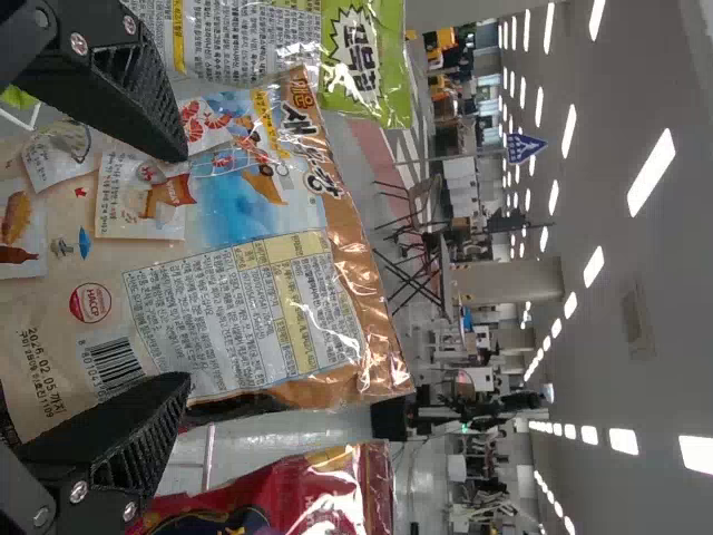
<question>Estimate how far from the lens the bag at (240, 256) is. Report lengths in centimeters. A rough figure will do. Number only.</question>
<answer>17</answer>
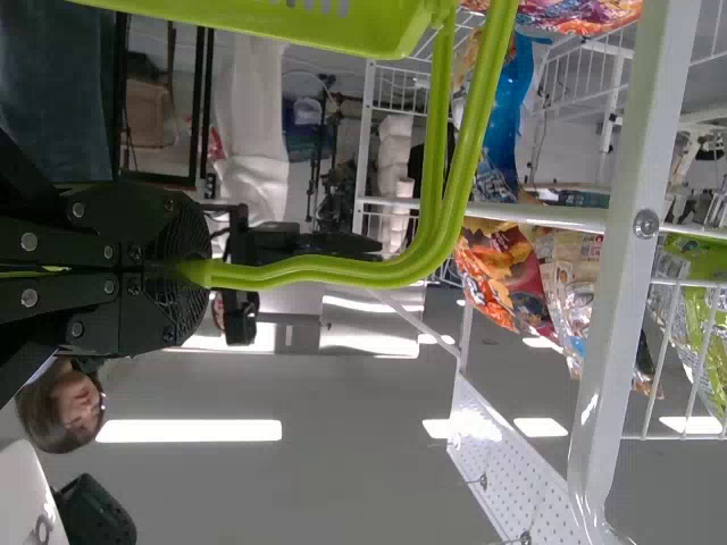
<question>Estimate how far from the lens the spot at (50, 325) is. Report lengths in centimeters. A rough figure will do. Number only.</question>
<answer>12</answer>
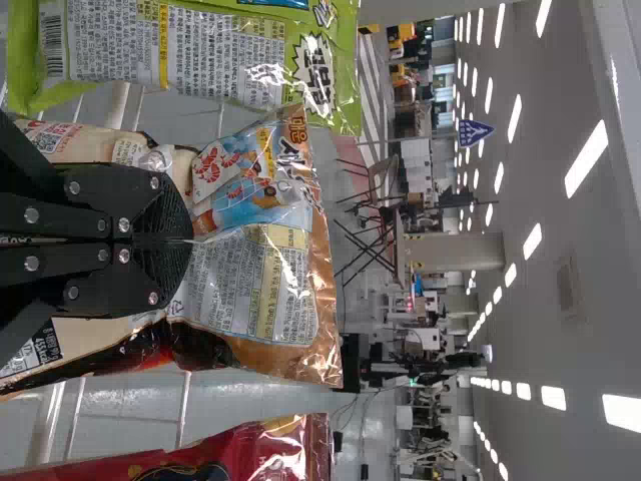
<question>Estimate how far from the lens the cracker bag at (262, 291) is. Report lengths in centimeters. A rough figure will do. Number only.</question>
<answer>18</answer>
